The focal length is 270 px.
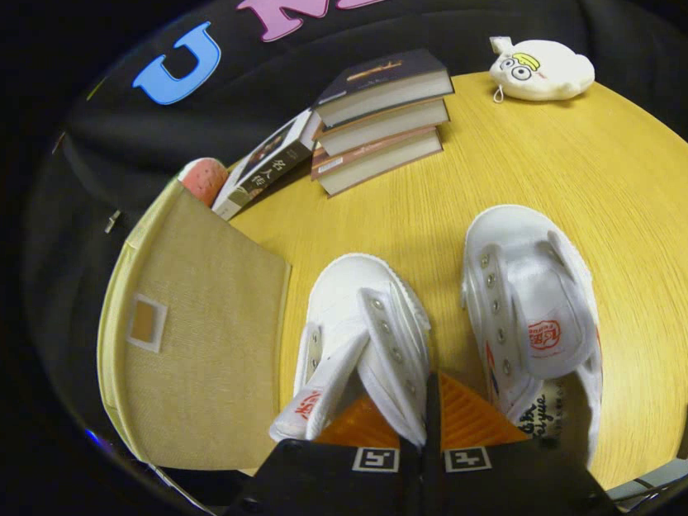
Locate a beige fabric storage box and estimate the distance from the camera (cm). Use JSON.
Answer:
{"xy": [209, 360], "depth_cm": 19.0}

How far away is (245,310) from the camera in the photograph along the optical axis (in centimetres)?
24.8

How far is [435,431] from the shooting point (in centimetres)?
7.6

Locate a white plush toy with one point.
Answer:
(543, 69)

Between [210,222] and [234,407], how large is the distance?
0.19m

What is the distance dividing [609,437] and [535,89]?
0.49 metres

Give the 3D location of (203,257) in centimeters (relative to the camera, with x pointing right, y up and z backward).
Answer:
(-12.8, 0.3, -22.0)

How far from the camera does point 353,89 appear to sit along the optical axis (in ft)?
0.90

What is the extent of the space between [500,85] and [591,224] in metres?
0.32

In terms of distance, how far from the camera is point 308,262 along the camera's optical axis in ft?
1.07

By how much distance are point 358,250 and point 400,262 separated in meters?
0.06

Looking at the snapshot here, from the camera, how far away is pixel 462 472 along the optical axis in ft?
0.15

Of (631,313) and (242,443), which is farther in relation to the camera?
(242,443)

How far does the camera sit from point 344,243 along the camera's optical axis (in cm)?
30.9

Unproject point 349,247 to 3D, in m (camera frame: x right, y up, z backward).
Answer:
(0.006, 0.014, -0.303)

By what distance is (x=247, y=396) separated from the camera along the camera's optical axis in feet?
0.67

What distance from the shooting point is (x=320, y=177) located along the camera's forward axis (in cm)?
33.8

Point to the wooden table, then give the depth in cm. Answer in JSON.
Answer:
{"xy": [630, 211], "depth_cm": 14.0}

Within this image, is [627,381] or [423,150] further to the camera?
[423,150]

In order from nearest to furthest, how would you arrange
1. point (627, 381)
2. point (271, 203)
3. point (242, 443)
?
point (627, 381)
point (242, 443)
point (271, 203)
